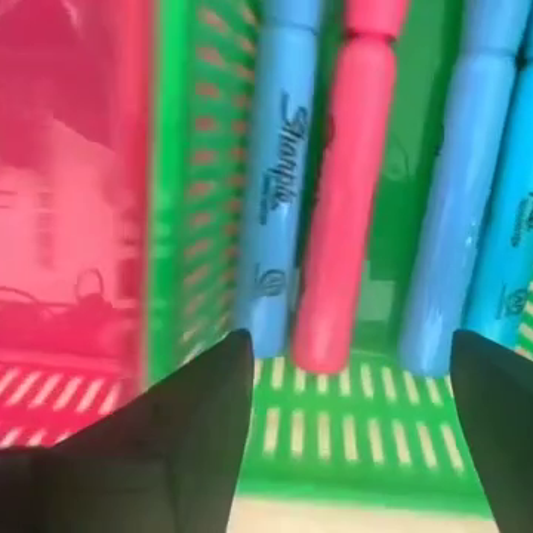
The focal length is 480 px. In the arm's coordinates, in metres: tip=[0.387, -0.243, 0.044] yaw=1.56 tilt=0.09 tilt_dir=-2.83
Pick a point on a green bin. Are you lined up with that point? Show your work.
Green bin: pixel (397, 222)
Where the gripper would land: (349, 302)
Gap right in the picture ≈ 0.015 m
Gap up in the picture ≈ 0.021 m
Picture right, in the arm's axes = (cos(yaw), sin(yaw)) = (cos(1.56), sin(1.56)) = (0.011, 1.000)
Picture up, in the arm's axes = (-sin(yaw), cos(yaw)) = (-1.000, 0.011)
Move = gap right × picture right + gap up × picture up = 0.015 × (0.011, 1.000) + 0.021 × (-1.000, 0.011) = (-0.021, 0.015) m
New position = tip + move = (0.387, -0.243) + (-0.021, 0.015) = (0.366, -0.228) m
Length of the move = √((-0.021)² + 0.015²) = 0.026 m
Lined up (within 0.02 m)? 0.026 ≥ 0.02, so no
